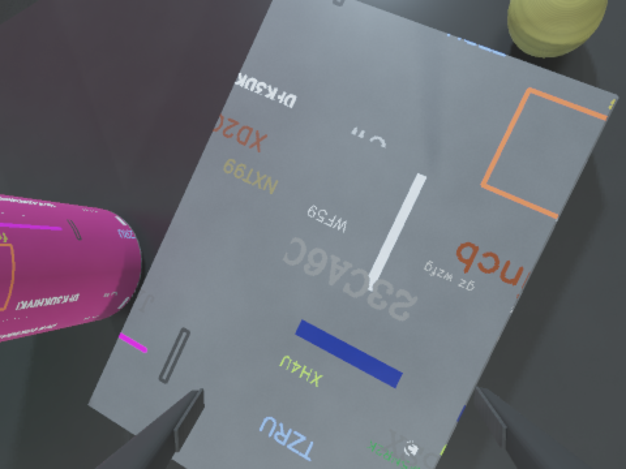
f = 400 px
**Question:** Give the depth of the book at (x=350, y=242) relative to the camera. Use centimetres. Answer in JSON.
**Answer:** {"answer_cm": 17.9}

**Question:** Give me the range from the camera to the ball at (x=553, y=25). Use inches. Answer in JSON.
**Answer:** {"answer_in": 6.4}

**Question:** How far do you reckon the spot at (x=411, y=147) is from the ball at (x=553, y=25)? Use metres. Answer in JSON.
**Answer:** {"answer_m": 0.078}

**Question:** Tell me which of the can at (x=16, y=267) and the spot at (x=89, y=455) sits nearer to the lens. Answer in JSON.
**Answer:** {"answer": "can at (x=16, y=267)"}

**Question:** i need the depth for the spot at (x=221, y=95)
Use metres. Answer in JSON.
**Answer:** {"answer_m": 0.233}

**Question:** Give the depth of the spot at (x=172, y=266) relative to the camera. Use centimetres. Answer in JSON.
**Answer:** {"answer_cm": 19.9}

